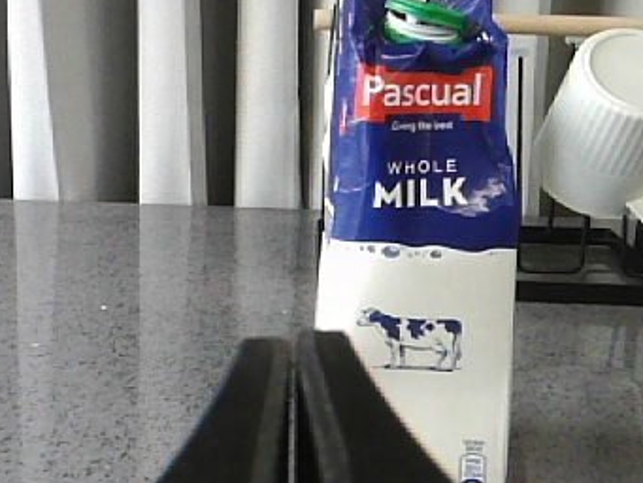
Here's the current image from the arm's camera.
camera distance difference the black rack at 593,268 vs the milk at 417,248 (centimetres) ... 31
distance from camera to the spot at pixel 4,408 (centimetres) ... 44
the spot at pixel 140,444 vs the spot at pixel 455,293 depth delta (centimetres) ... 7
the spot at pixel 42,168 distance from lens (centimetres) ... 78
